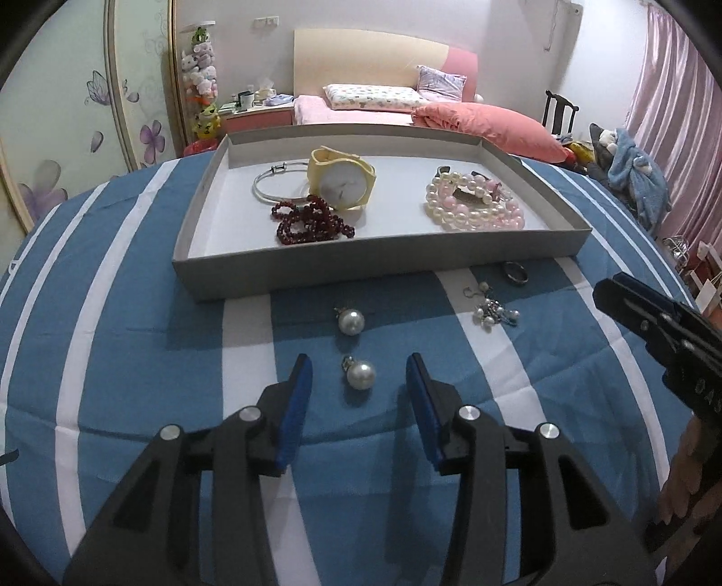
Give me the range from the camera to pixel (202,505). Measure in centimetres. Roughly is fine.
Approx. 8 centimetres.

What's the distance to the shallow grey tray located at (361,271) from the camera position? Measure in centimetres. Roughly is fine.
Approx. 15 centimetres.

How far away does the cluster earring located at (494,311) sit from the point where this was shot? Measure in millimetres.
Approx. 151 millimetres.

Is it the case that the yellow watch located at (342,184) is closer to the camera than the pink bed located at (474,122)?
Yes.

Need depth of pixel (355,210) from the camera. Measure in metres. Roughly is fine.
Approx. 0.20 metres.

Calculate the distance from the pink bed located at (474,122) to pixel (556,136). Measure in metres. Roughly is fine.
Approx. 1.49 metres.

